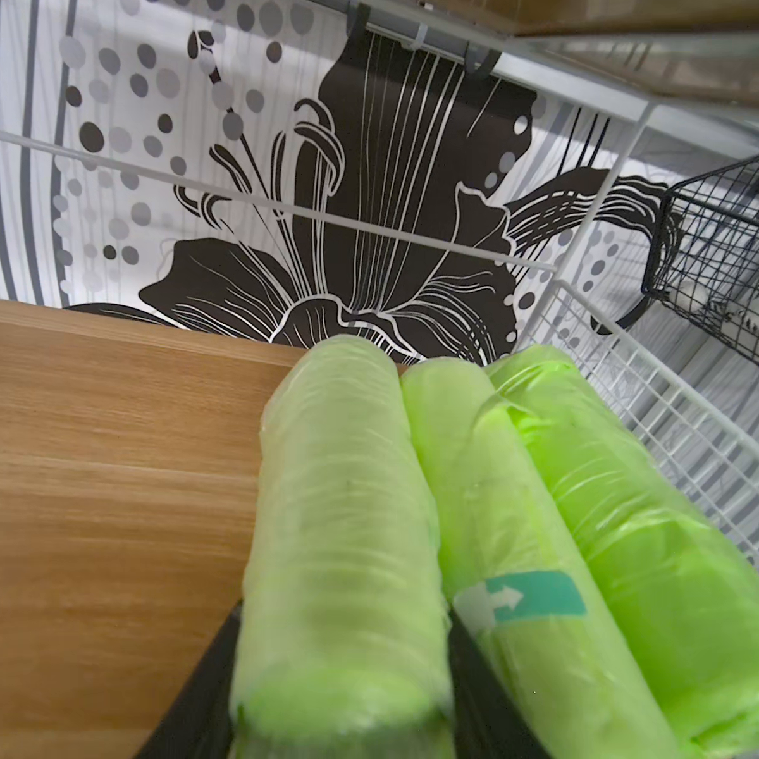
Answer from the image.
The light green roll at [339, 525] — depth? Measure in inches. 3.2
How much should the claw move across and up or down to aim at the light green roll at [339, 525]? Measure in inches. 0.0 left; 1.1 up
